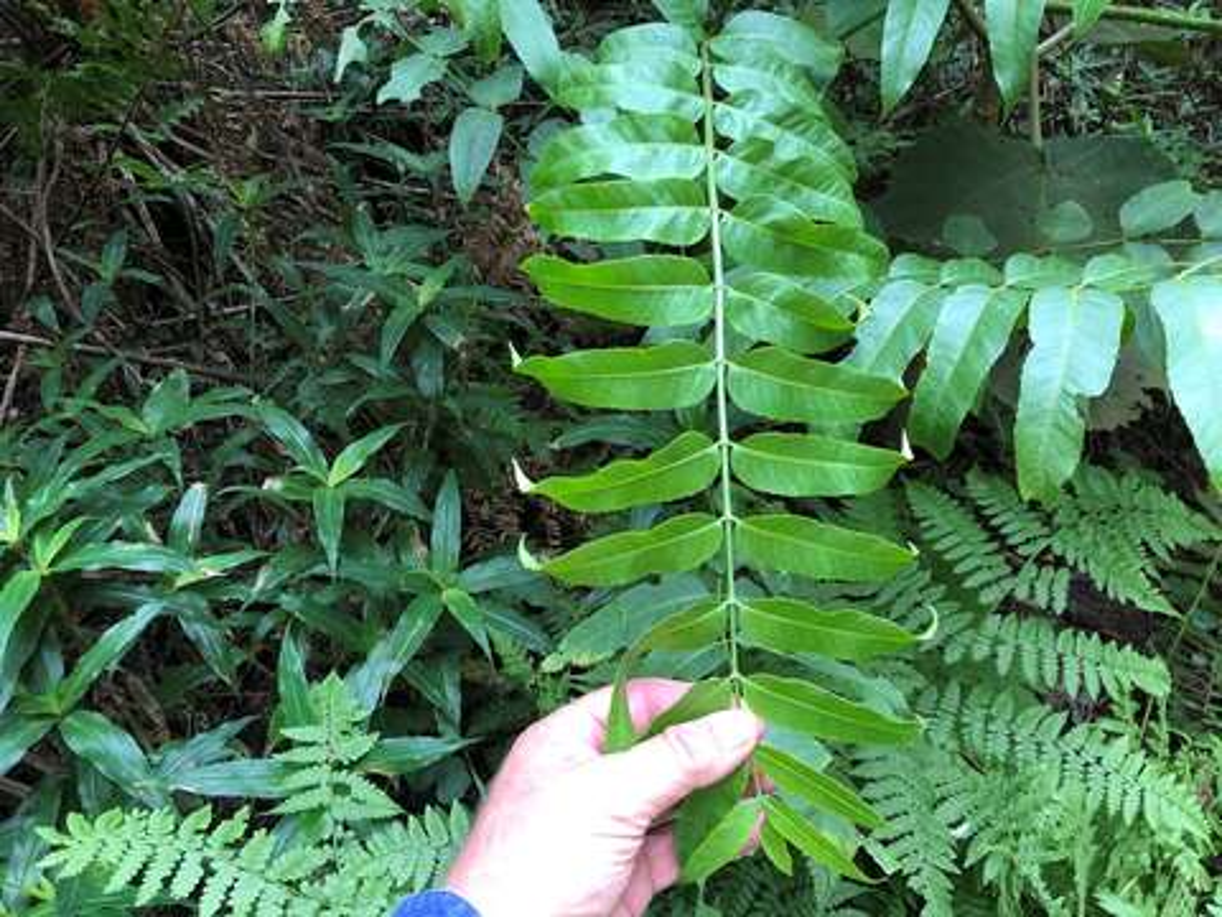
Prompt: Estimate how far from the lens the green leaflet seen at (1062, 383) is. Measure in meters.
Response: 0.739 m

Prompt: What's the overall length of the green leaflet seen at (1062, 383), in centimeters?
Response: 8.8 cm

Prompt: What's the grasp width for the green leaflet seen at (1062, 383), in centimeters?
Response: 3.3 cm

